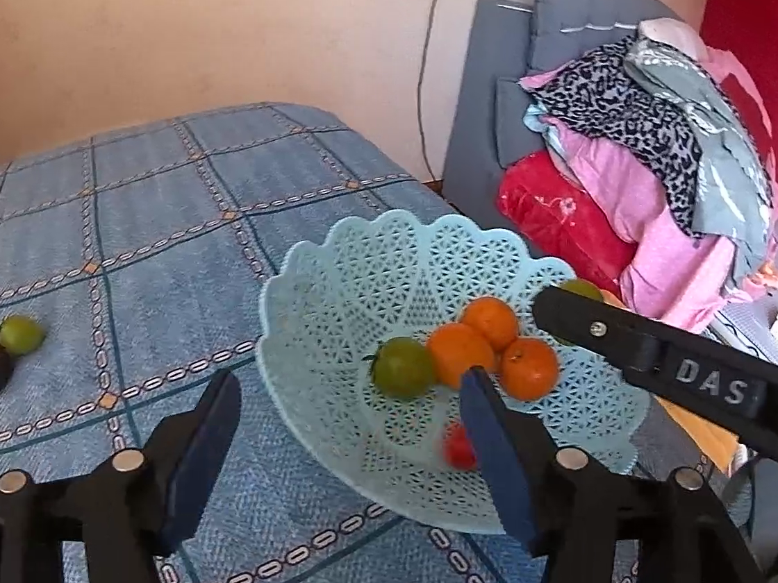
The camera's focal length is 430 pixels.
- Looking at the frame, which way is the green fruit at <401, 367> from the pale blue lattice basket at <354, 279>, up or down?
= down
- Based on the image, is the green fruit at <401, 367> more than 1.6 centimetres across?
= Yes
